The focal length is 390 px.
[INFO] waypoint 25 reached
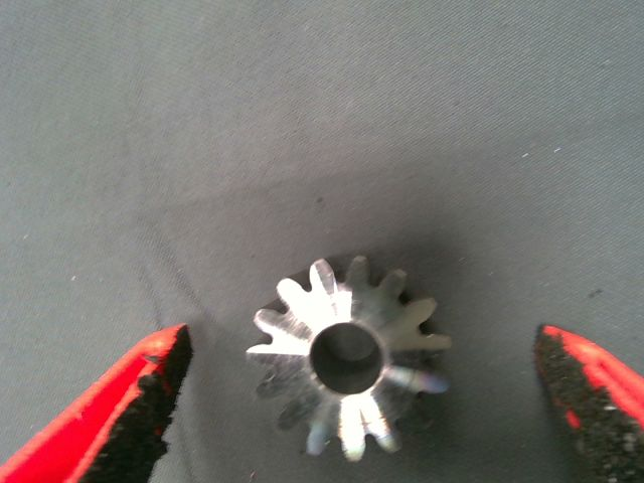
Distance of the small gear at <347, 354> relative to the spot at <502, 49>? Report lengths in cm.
Approximately 9.2 centimeters.

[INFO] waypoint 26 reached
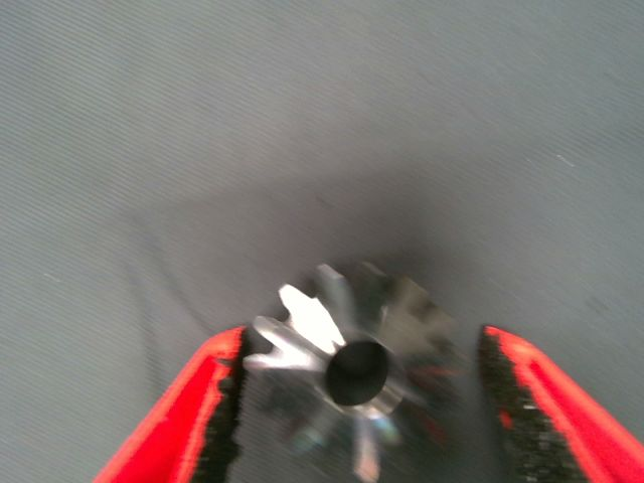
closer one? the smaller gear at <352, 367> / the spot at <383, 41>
The smaller gear at <352, 367>.

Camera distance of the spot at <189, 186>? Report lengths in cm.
Approximately 10.3 centimeters.

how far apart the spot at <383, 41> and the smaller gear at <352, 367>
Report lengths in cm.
Approximately 8.2 centimeters.

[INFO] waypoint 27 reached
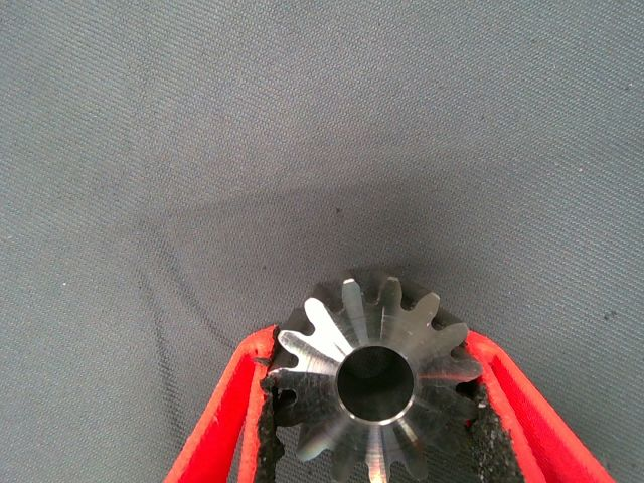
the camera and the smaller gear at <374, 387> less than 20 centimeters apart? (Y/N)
Y.

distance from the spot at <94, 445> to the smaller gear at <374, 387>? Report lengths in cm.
Approximately 8.4 centimeters.

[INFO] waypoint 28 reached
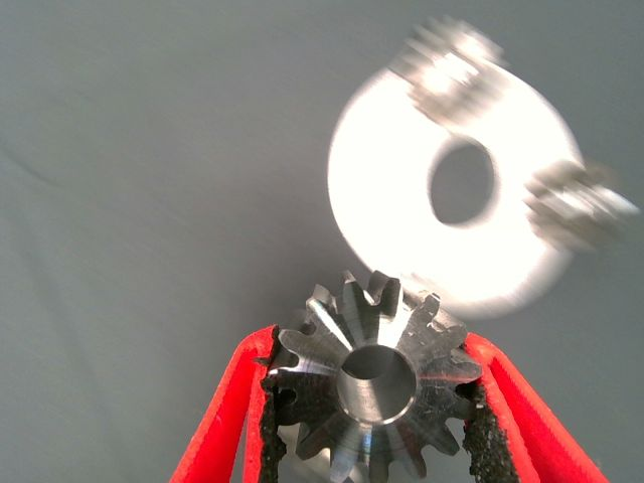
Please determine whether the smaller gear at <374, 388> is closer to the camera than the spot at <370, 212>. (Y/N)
Y.

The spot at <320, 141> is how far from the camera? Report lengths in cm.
Approximately 20.8 centimeters.

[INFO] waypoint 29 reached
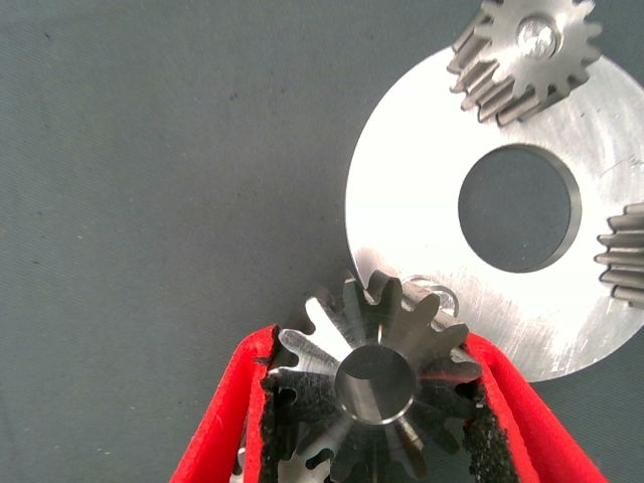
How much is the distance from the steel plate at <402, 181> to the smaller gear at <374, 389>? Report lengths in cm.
Approximately 9.8 centimeters.

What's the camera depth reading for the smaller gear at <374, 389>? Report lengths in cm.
Approximately 7.4 centimeters.

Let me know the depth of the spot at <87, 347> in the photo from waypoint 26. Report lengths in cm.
Approximately 10.6 centimeters.

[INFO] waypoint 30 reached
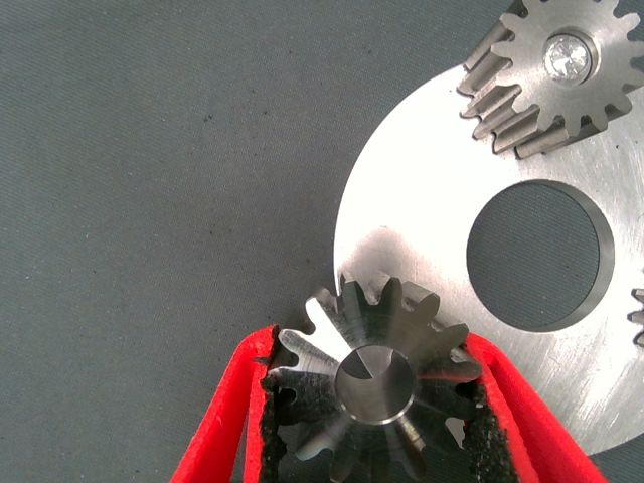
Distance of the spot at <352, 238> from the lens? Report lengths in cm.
Approximately 13.1 centimeters.

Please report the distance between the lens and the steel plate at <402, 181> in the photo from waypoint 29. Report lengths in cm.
Approximately 15.4 centimeters.

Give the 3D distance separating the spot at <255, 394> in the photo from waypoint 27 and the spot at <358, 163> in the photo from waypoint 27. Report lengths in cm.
Approximately 6.2 centimeters.

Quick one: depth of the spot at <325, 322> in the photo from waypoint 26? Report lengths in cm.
Approximately 7.9 centimeters.

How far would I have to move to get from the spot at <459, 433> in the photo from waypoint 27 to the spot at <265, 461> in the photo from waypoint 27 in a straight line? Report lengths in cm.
Approximately 3.8 centimeters.

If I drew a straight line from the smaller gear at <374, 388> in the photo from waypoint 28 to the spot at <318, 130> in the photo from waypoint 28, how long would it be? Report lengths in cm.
Approximately 15.9 centimeters.

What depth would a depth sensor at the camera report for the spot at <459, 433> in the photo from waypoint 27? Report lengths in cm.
Approximately 7.6 centimeters.

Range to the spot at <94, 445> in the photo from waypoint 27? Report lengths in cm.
Approximately 10.8 centimeters.

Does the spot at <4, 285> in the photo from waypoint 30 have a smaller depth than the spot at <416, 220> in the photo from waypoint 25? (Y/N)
N.

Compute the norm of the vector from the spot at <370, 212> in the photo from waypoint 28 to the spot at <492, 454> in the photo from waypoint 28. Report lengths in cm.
Approximately 14.9 centimeters.

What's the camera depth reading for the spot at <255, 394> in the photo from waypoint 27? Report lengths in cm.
Approximately 7.5 centimeters.

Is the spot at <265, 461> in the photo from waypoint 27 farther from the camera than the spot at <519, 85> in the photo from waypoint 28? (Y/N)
N.

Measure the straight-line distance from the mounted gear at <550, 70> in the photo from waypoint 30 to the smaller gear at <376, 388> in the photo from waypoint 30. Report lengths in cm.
Approximately 9.5 centimeters.

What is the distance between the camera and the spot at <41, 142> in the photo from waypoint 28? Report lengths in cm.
Approximately 19.1 centimeters.

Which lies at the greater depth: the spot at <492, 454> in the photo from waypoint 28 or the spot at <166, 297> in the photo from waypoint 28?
The spot at <166, 297> in the photo from waypoint 28.

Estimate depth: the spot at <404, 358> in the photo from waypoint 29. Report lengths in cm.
Approximately 7.4 centimeters.

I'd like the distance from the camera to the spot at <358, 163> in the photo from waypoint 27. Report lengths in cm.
Approximately 10.4 centimeters.

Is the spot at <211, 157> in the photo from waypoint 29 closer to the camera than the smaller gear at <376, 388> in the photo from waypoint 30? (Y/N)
N.

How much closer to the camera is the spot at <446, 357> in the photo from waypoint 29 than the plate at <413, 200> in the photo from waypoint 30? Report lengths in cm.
5.3 centimeters.

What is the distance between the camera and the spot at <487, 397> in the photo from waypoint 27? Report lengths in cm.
Approximately 7.4 centimeters.

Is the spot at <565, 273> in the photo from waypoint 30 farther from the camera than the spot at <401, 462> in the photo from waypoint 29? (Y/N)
Y.

